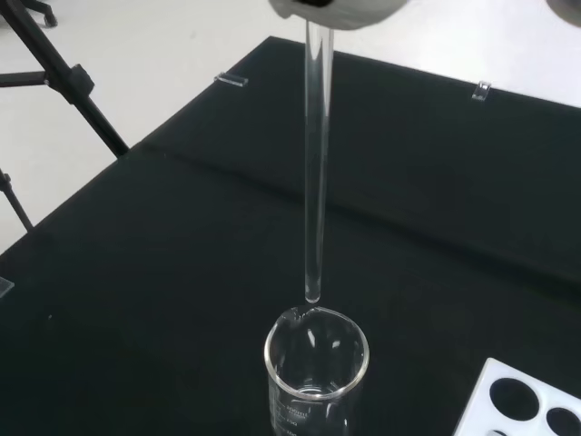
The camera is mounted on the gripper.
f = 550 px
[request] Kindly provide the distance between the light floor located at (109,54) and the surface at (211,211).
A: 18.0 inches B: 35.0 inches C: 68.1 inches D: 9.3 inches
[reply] C
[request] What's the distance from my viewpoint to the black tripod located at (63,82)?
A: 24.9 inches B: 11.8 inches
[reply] A
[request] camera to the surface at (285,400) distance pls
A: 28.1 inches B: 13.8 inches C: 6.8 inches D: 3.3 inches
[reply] B
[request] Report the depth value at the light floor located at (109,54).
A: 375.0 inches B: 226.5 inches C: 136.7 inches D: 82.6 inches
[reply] D
